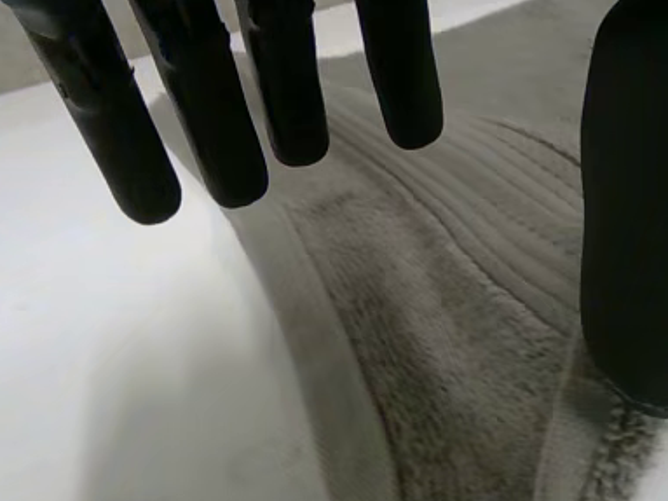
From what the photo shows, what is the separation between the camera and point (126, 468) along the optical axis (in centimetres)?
17.3

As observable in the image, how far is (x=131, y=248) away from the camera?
0.933 feet

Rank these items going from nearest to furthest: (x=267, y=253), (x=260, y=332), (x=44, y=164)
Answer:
1. (x=260, y=332)
2. (x=267, y=253)
3. (x=44, y=164)

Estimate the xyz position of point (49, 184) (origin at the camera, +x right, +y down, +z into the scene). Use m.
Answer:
(-0.154, -0.036, 0.387)

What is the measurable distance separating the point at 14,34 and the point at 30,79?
40 millimetres

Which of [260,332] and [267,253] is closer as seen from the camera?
[260,332]

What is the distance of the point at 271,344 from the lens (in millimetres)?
202

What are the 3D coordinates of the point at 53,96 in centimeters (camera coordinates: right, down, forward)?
(-22.8, -12.5, 58.5)

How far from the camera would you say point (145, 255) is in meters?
0.28

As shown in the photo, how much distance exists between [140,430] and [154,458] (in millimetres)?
13

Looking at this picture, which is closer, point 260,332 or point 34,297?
point 260,332

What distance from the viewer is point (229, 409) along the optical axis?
0.602 ft

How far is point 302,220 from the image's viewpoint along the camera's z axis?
259 mm

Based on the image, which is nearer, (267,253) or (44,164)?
(267,253)

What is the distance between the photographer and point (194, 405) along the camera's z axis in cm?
18.7

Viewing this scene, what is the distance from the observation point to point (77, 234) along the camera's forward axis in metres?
0.31

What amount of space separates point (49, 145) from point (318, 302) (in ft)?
1.07

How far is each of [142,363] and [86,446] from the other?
0.106 ft

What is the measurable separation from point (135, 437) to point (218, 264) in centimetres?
8.4

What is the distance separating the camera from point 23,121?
21.05 inches

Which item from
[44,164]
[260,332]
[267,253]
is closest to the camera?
[260,332]

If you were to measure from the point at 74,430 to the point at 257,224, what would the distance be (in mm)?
106

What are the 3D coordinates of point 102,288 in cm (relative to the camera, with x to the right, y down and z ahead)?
(-8.5, 1.4, 25.9)
